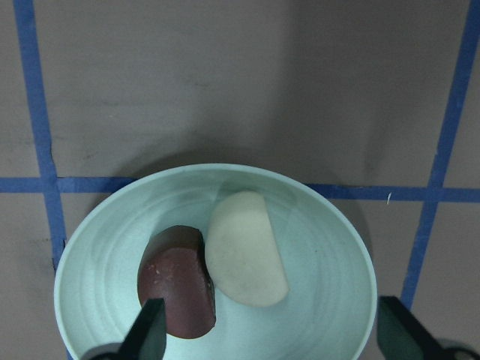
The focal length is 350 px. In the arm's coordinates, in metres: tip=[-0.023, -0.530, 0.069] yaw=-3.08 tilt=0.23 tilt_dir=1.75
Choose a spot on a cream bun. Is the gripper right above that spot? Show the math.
Cream bun: pixel (246, 250)
Going straight down, the gripper lands at: (263, 270)
Error right in the image ≈ -0.009 m
Error up in the image ≈ 0.013 m
Image right, in the arm's axes = (cos(yaw), sin(yaw)) = (cos(-3.08), sin(-3.08)) = (-0.998, -0.062)
Image up, in the arm's axes = (-sin(yaw), cos(yaw)) = (0.062, -0.998)
Move = error right * image right + error up * image up = -0.009 * (-0.998, -0.062) + 0.013 * (0.062, -0.998) = (0.010, -0.012) m
Target = tip + move = (-0.023, -0.530) + (0.010, -0.012) = (-0.013, -0.542) m
Length of the move = sqrt(0.010^2 + (-0.012)^2) = 0.016 m
Lined up (within 0.02 m)? 0.016 < 0.02, so yes
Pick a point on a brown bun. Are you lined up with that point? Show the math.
Brown bun: pixel (178, 282)
Going straight down, the gripper lands at: (263, 270)
Error right in the image ≈ -0.046 m
Error up in the image ≈ -0.006 m
Image right, in the arm's axes = (cos(yaw), sin(yaw)) = (cos(-3.08), sin(-3.08)) = (-0.998, -0.062)
Image up, in the arm's axes = (-sin(yaw), cos(yaw)) = (0.062, -0.998)
Move = error right * image right + error up * image up = -0.046 * (-0.998, -0.062) + (-0.006) * (0.062, -0.998) = (0.046, 0.009) m
Target = tip + move = (-0.023, -0.530) + (0.046, 0.009) = (0.023, -0.521) m
Length of the move = sqrt(0.046^2 + 0.009^2) = 0.047 m
Lined up (within 0.02 m)? 0.047 >= 0.02, so no
